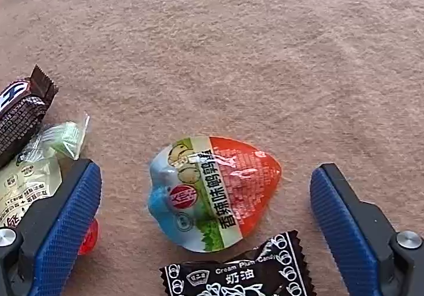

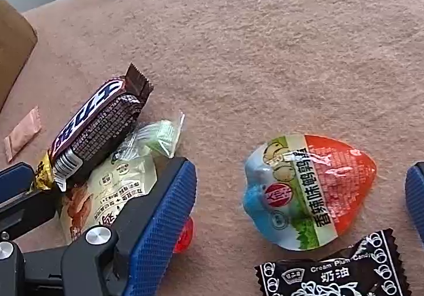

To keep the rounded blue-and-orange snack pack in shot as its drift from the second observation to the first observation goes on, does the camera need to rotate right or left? Left
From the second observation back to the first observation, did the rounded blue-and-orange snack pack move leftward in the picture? Yes
